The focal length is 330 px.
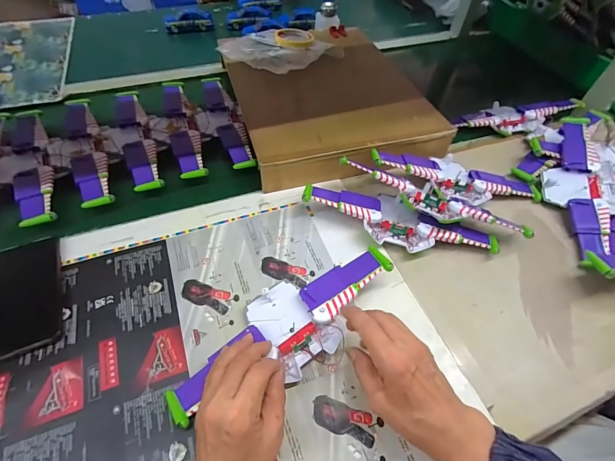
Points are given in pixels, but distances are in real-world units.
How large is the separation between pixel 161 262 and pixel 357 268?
26.8 centimetres

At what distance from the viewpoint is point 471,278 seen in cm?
46.6

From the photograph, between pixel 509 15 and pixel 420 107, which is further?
pixel 509 15

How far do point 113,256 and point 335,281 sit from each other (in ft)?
1.007

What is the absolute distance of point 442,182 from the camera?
1.742 ft

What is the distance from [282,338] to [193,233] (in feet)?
0.697

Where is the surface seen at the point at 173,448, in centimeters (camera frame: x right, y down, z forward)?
(-13.4, 21.7, 32.4)

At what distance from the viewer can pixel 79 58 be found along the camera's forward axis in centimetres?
77.8

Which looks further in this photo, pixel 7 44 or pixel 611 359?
pixel 7 44

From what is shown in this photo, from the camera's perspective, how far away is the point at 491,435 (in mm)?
279

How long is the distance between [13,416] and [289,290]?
31.1cm

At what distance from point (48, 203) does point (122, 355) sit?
0.274 metres

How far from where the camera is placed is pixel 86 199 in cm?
48.5

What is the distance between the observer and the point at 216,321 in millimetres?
406

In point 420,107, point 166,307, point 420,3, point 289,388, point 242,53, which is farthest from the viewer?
point 420,3

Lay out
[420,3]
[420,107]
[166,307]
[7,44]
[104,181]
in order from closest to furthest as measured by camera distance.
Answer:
[166,307], [104,181], [420,107], [7,44], [420,3]

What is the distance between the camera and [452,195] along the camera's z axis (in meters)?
0.528

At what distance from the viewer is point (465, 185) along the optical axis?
52.4 cm

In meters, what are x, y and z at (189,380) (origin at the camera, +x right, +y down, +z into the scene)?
(-0.131, 0.166, 0.360)

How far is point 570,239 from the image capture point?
0.502 metres

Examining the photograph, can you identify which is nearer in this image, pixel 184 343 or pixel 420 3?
pixel 184 343

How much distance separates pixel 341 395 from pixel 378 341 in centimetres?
10.7

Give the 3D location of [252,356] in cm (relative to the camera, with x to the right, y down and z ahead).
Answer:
(-5.6, 12.8, 32.9)
